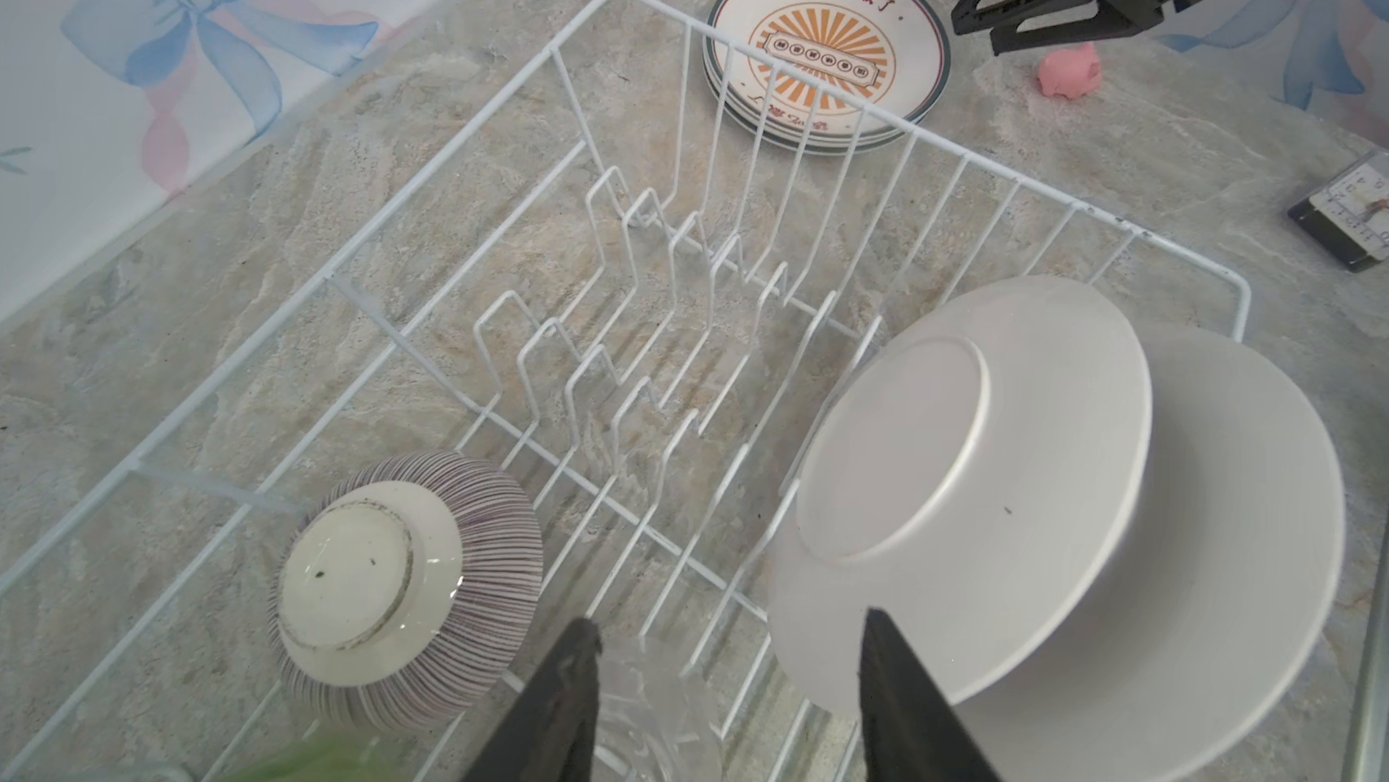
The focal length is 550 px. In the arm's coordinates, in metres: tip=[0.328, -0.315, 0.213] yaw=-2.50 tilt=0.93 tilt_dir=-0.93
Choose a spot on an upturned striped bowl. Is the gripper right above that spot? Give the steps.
Upturned striped bowl: at (408, 584)
Where the gripper would land: (716, 634)
Error right in the image ≈ -0.118 m
Error up in the image ≈ 0.018 m
Image right, in the arm's axes = (cos(yaw), sin(yaw)) = (cos(-2.50), sin(-2.50)) = (-0.801, -0.598)
Image up, in the arm's axes = (-sin(yaw), cos(yaw)) = (0.598, -0.801)
Move = error right × image right + error up × image up = -0.118 × (-0.801, -0.598) + 0.018 × (0.598, -0.801) = (0.105, 0.056) m
Goal = tip + move = (0.328, -0.315) + (0.105, 0.056) = (0.433, -0.259) m
Length of the move = √(0.105² + 0.056²) = 0.119 m
Lined up (within 0.02 m)? 0.119 ≥ 0.02, so no
